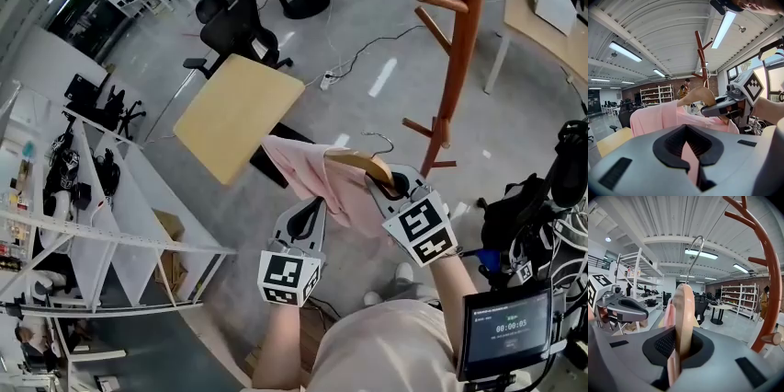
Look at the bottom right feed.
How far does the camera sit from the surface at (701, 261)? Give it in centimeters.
About 289.1 cm.
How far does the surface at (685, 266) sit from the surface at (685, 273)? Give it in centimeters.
About 180.3 cm, straight-line.
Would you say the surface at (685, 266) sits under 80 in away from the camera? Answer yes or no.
No.
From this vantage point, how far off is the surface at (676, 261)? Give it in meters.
That's 3.020 m.
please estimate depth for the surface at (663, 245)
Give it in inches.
Roughly 64.8 in.
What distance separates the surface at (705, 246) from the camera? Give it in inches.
Roughly 59.4 in from the viewpoint.
